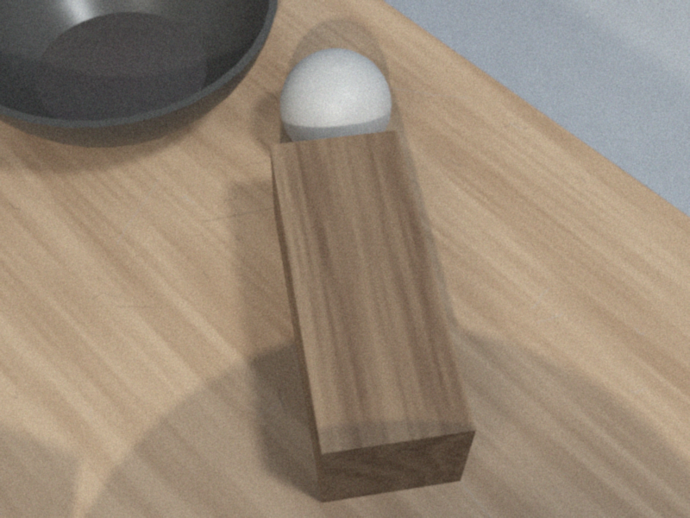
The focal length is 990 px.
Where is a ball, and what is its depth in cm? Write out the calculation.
Pixel: (335, 97)
Edges: (280, 98), (387, 86)
Size in the image = sqrt((387 - 280)^2 + (98 - 86)^2) = 108 px
Actual size ≈ 3.7 cm
Distance from the camera = focal length * actual size / size in the image = 990 * 3.7 / 108 = 33.9 cm
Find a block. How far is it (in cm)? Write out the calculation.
Pixel: (367, 319)
Edges: (344, 137), (402, 489)
Size in the image = sqrt((402 - 344)^2 + (489 - 137)^2) = 357 px
Actual size ≈ 11.3 cm
Distance from the camera = focal length * actual size / size in the image = 990 * 11.3 / 357 = 31.3 cm
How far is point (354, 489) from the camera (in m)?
0.29
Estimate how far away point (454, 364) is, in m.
0.28
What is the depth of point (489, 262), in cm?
34.2
